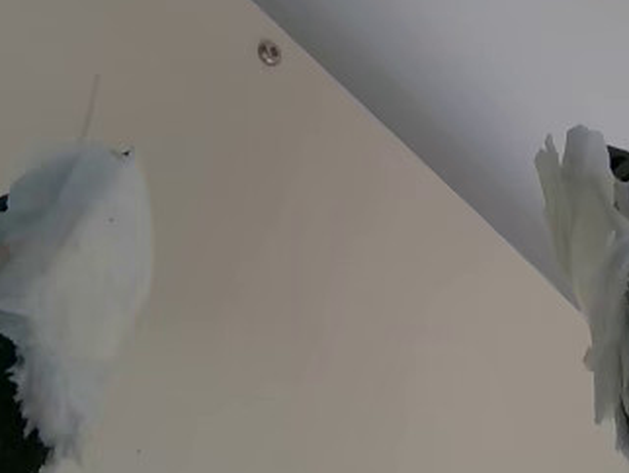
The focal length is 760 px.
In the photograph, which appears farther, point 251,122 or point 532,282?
point 532,282

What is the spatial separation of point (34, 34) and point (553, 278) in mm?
371

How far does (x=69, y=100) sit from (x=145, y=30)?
5.0 cm

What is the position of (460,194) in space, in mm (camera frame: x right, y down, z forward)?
(98, -28, 506)

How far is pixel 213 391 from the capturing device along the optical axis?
347mm

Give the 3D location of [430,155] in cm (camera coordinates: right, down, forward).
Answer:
(7.6, -5.3, 49.1)

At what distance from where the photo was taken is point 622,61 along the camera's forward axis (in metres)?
0.398

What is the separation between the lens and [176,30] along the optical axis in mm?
357

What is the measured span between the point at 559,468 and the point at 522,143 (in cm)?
20.8

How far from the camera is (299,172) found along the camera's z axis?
39.0 cm

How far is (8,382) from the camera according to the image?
9.5 cm

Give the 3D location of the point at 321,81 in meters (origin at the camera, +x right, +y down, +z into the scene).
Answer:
(0.004, -0.083, 0.406)

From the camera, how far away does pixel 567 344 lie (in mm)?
508

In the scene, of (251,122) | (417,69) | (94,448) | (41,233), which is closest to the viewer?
(41,233)

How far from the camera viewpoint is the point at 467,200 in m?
0.509

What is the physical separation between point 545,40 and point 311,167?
0.486ft

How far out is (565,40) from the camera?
0.399 meters

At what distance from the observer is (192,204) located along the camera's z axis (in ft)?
1.151

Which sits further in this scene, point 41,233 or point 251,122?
point 251,122

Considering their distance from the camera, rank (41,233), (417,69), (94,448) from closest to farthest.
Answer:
(41,233) → (94,448) → (417,69)

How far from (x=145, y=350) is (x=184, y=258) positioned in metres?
0.042

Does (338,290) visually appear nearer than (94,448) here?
No

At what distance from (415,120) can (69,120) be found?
0.750 feet
